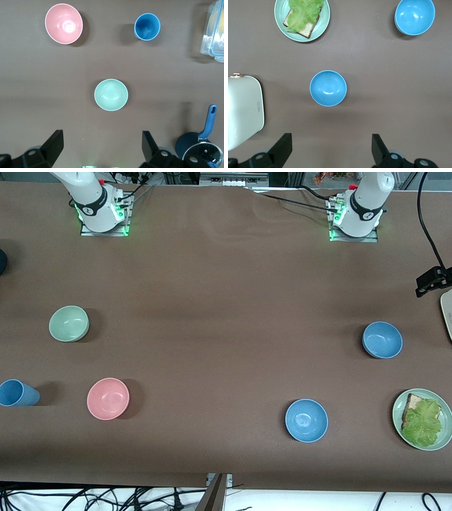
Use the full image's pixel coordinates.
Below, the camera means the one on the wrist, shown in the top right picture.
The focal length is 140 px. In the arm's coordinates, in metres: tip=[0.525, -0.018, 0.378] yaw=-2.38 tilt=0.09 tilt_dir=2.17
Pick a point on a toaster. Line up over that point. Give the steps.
Toaster: pixel (241, 111)
Going straight down, the gripper lands at: (339, 85)
Error right in the image ≈ -0.308 m
Error up in the image ≈ -0.060 m
Image right, in the arm's axes = (cos(yaw), sin(yaw)) = (cos(-2.38), sin(-2.38)) = (-0.724, -0.690)
Image up, in the arm's axes = (-sin(yaw), cos(yaw)) = (0.690, -0.724)
Move = error right × image right + error up × image up = -0.308 × (-0.724, -0.690) + (-0.060) × (0.690, -0.724) = (0.182, 0.256) m
Goal = tip + move = (0.525, -0.018) + (0.182, 0.256) = (0.707, 0.238) m
Length of the move = √(0.182² + 0.256²) = 0.314 m
Lined up already (within 0.02 m)? 0.314 ≥ 0.02, so no
